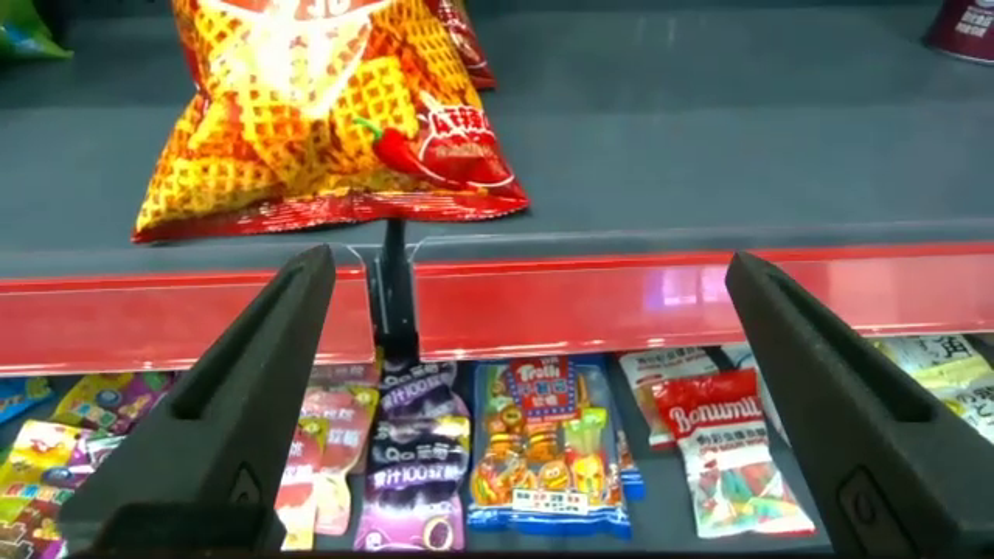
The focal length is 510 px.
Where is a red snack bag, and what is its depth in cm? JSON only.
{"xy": [709, 404], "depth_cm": 51.0}
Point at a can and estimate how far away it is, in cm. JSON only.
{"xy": [960, 36], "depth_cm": 30.4}
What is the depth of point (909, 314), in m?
0.197
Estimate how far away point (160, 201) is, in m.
0.173
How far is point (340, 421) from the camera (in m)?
0.497
